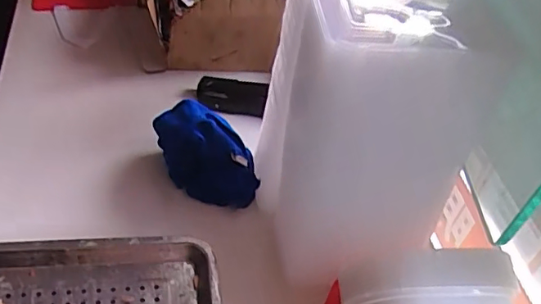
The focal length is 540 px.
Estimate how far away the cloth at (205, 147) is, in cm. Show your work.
Edge pixels: (172, 107), (245, 208)
Physical size ≈ 17.3 cm
Size in pixels = sqrt((245 - 172)^2 + (208 - 107)^2) = 125 px
Depth = focal length * physical size / size in pixels = 540 * 17.3 / 125 = 74.7 cm
